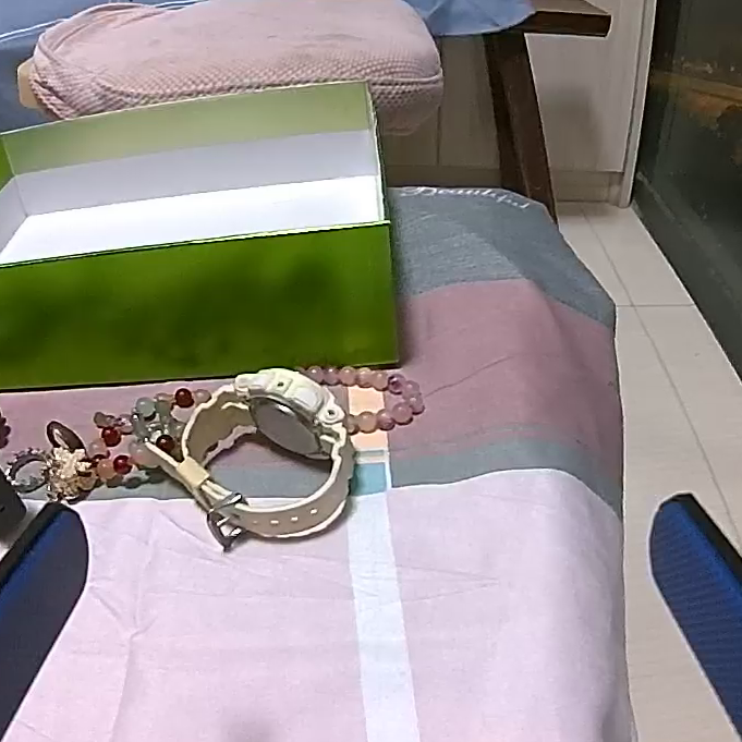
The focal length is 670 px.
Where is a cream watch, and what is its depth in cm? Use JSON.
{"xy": [278, 404], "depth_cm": 24.3}
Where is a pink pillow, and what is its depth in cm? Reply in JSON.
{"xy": [109, 56], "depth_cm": 53.4}
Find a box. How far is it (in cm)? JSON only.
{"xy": [260, 197], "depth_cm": 44.7}
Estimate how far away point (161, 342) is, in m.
0.291
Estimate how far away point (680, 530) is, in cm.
9.9
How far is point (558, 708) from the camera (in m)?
0.171
